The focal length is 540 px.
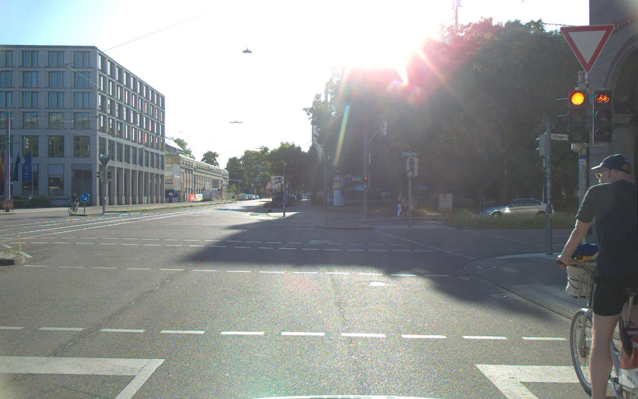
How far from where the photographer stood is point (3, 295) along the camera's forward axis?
8116mm

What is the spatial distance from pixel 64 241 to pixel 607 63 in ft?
55.0

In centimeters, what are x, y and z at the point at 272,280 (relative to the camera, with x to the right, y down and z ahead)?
(-98, 152, 1023)

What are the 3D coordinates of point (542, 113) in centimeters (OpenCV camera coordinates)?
(1754, -631, 4315)

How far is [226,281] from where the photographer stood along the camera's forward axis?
997 centimetres

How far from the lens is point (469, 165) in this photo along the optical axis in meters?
44.6

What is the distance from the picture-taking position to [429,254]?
605 inches

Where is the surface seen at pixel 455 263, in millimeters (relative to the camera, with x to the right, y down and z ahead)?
(3286, 1599, 13415)

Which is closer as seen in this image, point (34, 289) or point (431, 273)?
point (34, 289)

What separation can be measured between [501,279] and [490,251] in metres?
5.67

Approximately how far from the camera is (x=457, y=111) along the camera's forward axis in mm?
42605

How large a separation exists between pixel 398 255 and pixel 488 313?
735 cm

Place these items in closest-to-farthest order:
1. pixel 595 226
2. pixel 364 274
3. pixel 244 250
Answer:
1. pixel 595 226
2. pixel 364 274
3. pixel 244 250

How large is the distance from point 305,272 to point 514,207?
975 inches

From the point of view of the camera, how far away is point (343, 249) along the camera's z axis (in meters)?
16.3

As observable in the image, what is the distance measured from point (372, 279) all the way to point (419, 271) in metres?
1.80

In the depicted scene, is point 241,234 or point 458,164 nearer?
point 241,234

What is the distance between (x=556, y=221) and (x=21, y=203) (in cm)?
6495

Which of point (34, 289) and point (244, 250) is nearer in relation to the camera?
point (34, 289)

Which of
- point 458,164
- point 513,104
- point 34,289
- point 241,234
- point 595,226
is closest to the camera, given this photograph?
point 595,226

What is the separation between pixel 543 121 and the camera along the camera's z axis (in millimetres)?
40954

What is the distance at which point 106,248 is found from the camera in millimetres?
15207

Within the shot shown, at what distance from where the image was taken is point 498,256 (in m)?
14.5
